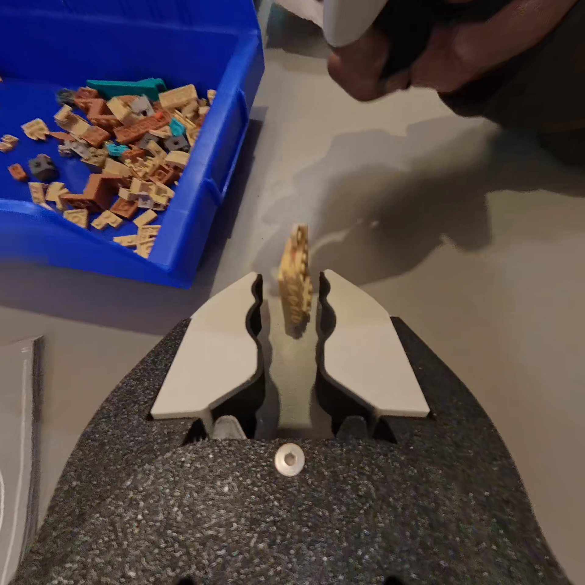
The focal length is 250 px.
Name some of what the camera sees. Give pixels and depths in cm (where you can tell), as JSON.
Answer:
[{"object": "blue bin", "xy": [205, 177], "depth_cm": 14.4}, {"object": "grey table", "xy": [459, 348], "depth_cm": 15.7}, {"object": "tan studded plate", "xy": [296, 285], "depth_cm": 12.3}, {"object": "clear plastic bag", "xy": [19, 411]}]

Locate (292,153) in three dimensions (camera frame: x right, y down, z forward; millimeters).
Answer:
(0, -120, 213)

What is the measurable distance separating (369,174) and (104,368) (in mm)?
240

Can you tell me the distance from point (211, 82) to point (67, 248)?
20.0 cm

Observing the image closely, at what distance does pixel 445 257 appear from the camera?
17.8 centimetres

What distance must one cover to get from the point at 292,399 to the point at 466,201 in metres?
0.198

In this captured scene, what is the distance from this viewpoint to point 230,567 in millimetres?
38

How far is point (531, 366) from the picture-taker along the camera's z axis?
15.2cm

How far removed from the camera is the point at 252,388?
70mm

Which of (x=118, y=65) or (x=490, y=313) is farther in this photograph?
(x=118, y=65)

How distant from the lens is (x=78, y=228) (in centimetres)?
8.5

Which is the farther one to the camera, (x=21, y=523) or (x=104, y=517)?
(x=21, y=523)

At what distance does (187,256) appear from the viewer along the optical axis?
0.449 ft

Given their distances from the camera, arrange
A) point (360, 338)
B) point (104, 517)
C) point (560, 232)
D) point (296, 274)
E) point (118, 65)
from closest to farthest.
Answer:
point (104, 517), point (360, 338), point (296, 274), point (560, 232), point (118, 65)

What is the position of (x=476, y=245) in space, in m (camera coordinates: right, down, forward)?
(0.135, -0.035, 0.180)

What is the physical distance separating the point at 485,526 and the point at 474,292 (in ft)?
0.533

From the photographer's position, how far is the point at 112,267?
0.139 m

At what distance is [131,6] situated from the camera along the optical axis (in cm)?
18.3
